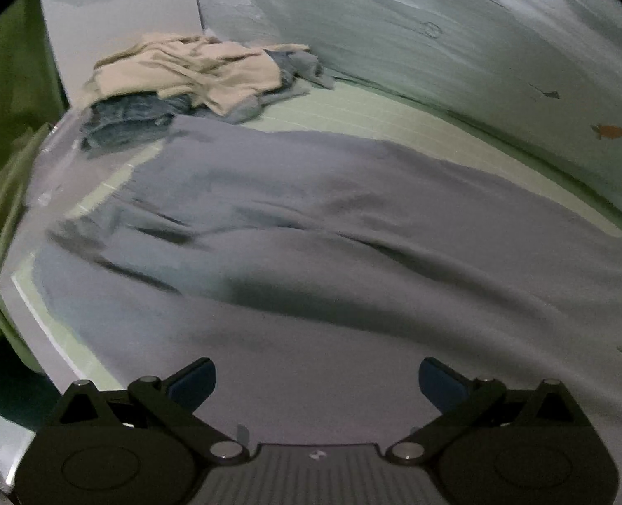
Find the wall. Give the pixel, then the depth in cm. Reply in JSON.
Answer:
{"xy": [482, 50], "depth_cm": 32.6}

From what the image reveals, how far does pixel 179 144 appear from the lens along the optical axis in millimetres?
319

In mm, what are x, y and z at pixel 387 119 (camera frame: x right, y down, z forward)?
(120, -214, 445)

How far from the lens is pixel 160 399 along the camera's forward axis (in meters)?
0.075

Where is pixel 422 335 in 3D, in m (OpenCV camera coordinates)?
(0.082, 0.059, 0.207)

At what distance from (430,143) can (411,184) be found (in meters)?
0.122

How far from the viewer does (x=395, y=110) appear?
0.472 m

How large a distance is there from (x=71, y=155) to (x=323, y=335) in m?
0.490

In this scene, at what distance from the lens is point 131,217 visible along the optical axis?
0.274 m

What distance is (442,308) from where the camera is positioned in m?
0.218

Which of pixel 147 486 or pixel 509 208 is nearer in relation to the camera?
pixel 147 486

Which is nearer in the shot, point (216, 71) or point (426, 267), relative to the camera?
point (426, 267)

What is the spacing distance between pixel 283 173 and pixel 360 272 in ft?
0.531

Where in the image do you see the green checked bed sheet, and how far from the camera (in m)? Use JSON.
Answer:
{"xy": [383, 112], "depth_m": 0.463}

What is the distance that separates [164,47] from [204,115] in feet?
0.470

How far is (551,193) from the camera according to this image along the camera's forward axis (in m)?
0.365

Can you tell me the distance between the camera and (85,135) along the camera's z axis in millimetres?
381

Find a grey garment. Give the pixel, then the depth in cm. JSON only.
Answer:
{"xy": [318, 244], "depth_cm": 24.2}

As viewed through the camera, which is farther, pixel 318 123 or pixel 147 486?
pixel 318 123

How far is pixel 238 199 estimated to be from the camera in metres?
0.303
